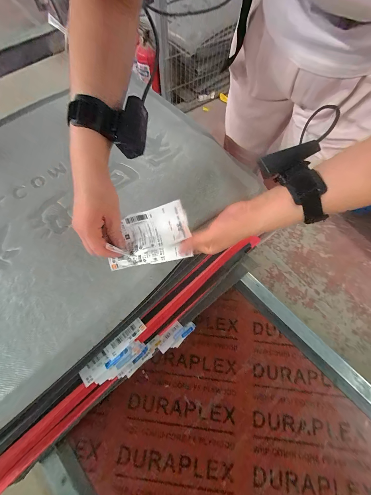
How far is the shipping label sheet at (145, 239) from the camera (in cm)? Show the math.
Opposite edges: (111, 270), (190, 252)
Real span ≈ 12.1 cm
Apparent span = sqrt((190 - 111)^2 + (270 - 252)^2) = 81 px
Focal length ≈ 210 px
Depth = focal length * real span / apparent span = 210 * 12.1 / 81 = 31.4 cm
